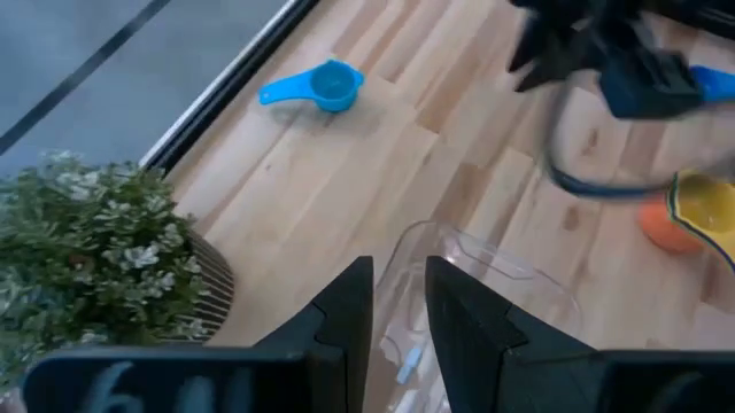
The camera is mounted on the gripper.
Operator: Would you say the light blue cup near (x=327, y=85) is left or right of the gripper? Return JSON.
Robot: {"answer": "left"}
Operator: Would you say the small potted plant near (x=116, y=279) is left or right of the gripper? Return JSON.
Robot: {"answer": "left"}
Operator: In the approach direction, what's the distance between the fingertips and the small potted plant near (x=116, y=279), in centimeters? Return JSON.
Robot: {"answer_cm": 11.5}
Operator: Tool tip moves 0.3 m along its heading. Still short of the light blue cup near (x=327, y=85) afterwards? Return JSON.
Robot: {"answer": true}
